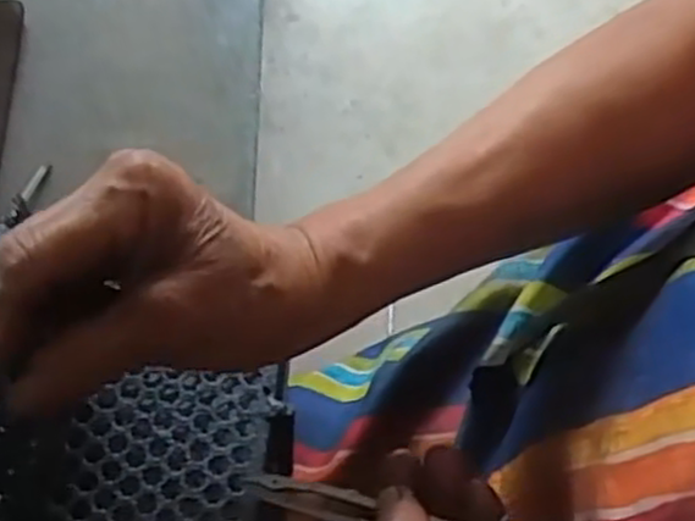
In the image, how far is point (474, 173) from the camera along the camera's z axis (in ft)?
1.070

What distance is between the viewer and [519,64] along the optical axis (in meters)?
1.287

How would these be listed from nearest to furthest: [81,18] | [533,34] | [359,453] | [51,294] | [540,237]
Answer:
[51,294]
[540,237]
[359,453]
[81,18]
[533,34]

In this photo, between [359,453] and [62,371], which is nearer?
[62,371]

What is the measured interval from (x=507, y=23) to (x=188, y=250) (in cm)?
114.1

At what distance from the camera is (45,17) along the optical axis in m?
0.592

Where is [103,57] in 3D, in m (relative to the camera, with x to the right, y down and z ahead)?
(-0.166, -0.138, 0.584)

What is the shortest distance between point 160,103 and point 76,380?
32.2cm

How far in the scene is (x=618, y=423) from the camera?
1.026ft

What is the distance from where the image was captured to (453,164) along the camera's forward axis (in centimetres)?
33.0

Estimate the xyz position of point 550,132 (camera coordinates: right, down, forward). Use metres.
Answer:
(0.075, -0.048, 0.328)

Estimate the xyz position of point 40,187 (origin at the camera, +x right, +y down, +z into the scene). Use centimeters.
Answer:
(-18.7, -4.5, 52.5)

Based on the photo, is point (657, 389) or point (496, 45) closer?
point (657, 389)

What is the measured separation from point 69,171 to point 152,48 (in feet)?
0.372

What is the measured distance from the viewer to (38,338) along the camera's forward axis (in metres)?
0.275

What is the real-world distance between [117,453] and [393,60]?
3.336ft

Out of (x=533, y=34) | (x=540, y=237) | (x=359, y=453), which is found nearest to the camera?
(x=540, y=237)

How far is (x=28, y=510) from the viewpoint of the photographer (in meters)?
0.354

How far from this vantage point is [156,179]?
0.275m

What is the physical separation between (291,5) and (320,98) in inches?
7.43

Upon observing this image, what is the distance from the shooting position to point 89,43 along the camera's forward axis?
589 mm

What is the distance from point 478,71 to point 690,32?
38.43 inches
